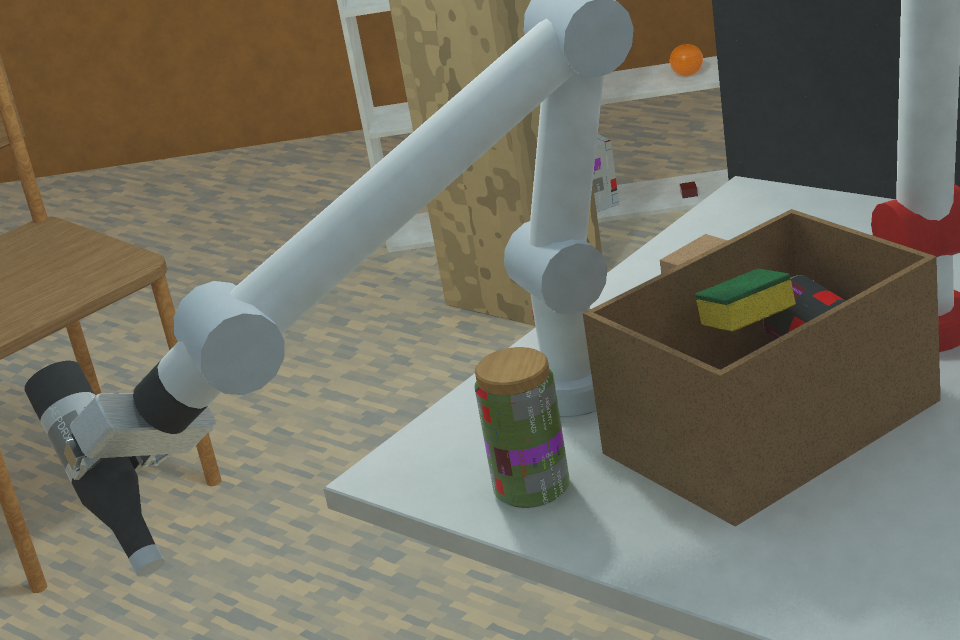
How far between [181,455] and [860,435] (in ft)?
5.782

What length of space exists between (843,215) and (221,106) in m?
2.719

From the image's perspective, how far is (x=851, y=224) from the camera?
210.5 centimetres

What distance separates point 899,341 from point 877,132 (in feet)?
1.863

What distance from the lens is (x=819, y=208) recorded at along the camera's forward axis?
2.163 metres

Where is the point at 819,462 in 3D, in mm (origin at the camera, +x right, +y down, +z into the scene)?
(339, 142, 1611)

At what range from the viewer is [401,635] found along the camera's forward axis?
8.244 feet

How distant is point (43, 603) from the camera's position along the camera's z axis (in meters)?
2.742

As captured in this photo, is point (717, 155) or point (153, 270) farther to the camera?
point (717, 155)

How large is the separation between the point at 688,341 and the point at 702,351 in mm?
27

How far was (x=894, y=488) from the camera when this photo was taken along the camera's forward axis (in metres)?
1.577

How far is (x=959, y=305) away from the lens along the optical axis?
1.803m

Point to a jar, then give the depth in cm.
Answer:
[521, 427], 159.5 cm

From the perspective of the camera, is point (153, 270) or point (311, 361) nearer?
point (153, 270)

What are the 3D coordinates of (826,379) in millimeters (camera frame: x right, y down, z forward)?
(339, 58, 1579)

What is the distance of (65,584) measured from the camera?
278.2cm

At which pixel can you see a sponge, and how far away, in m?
(745, 299), 1.645 m

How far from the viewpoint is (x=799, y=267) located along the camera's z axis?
1792 mm

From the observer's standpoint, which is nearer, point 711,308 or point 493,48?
point 711,308
